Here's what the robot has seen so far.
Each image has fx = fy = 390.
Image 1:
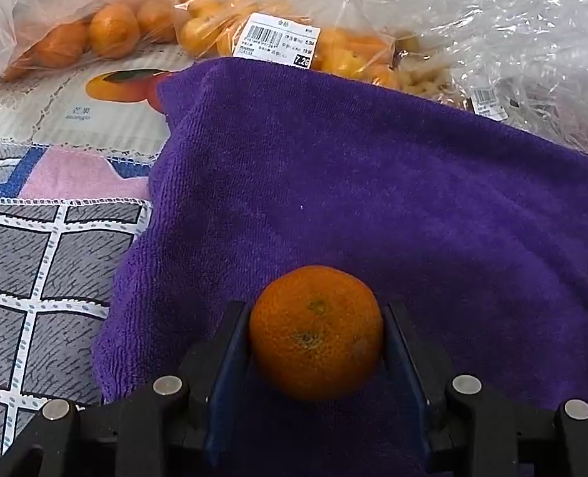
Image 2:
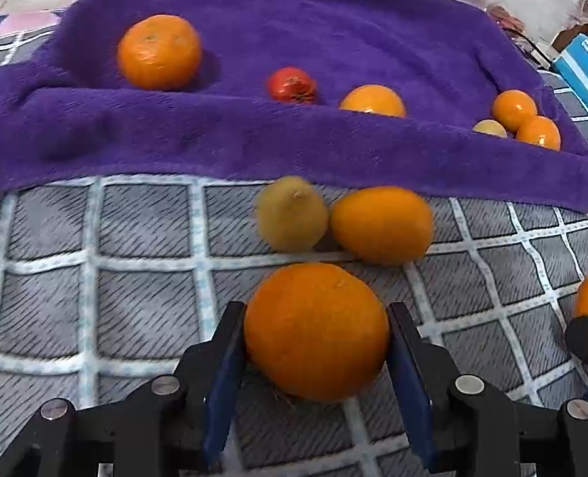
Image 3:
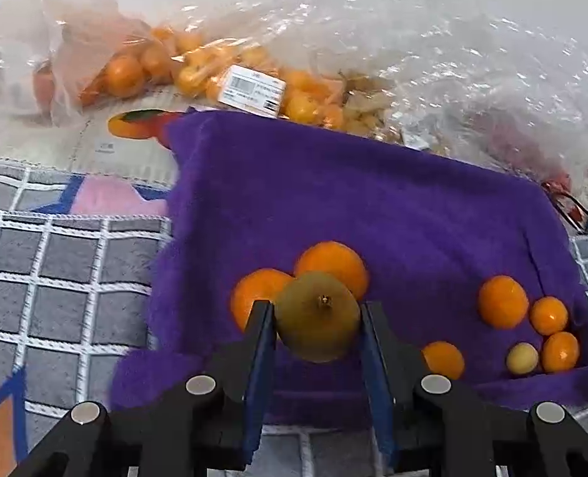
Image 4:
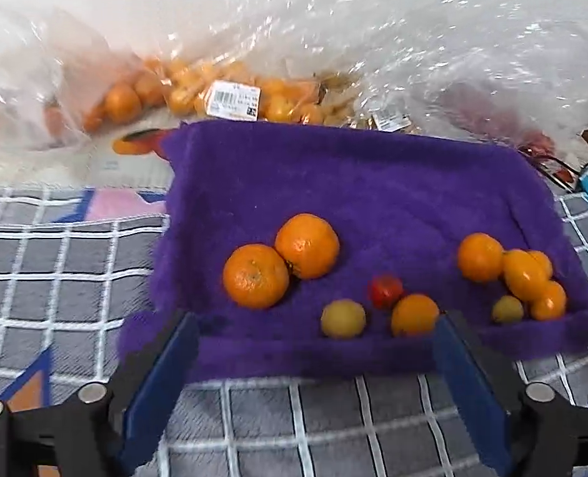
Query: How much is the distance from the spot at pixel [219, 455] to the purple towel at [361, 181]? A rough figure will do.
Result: 25 cm
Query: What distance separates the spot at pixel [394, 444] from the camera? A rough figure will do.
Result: 21 cm
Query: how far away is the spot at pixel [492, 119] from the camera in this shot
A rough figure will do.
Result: 36 cm
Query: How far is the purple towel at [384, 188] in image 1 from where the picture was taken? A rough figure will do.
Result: 20 cm
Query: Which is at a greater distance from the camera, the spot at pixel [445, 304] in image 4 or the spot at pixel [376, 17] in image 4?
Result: the spot at pixel [376, 17] in image 4
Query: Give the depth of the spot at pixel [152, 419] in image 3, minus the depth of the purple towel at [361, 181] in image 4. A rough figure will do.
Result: -27 cm
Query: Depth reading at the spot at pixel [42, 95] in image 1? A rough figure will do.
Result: 20 cm
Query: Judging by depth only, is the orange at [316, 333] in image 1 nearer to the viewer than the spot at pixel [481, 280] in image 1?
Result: yes
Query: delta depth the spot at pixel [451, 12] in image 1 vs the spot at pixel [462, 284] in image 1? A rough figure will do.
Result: 6 cm
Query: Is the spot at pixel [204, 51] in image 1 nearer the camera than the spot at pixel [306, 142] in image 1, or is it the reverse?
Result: the spot at pixel [306, 142] in image 1
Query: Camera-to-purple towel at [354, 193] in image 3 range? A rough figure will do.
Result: 31 cm
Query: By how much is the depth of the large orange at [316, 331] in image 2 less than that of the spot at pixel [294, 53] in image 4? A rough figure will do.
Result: 26 cm
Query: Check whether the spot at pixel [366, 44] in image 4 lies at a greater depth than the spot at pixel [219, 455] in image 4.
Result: yes
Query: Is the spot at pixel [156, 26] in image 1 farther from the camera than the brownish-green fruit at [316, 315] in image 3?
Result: yes
